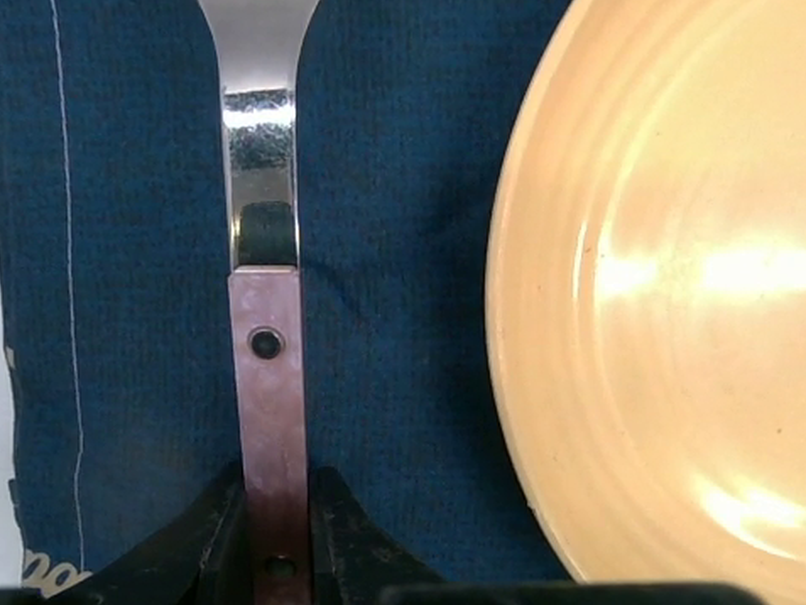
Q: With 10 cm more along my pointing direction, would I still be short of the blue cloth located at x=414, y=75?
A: No
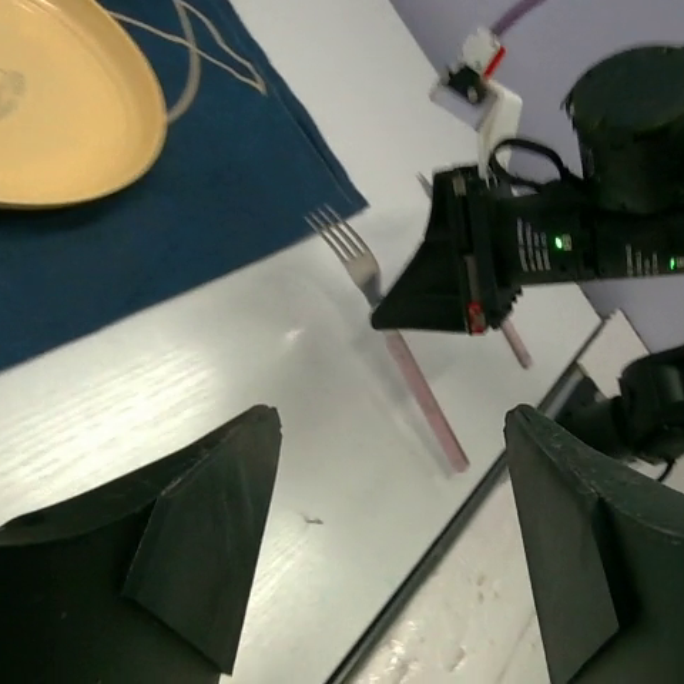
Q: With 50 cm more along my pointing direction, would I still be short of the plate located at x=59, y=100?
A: No
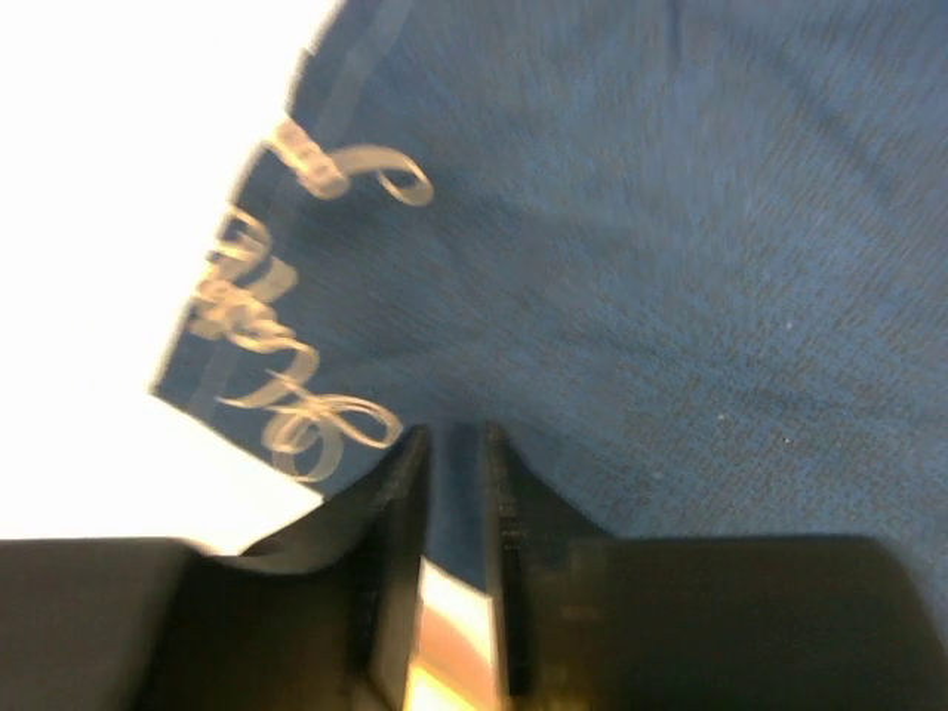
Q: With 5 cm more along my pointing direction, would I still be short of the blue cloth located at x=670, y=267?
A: No
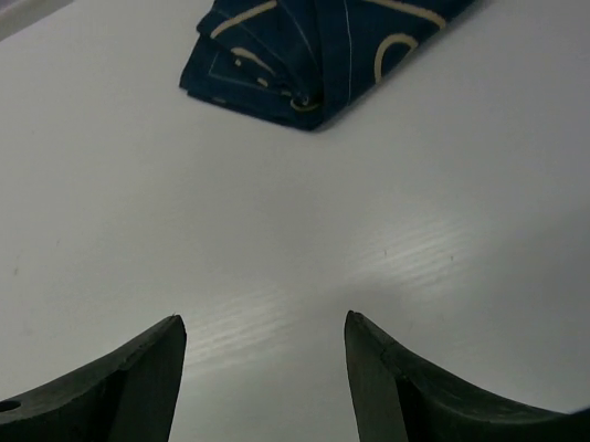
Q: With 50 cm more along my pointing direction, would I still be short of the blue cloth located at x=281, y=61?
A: No
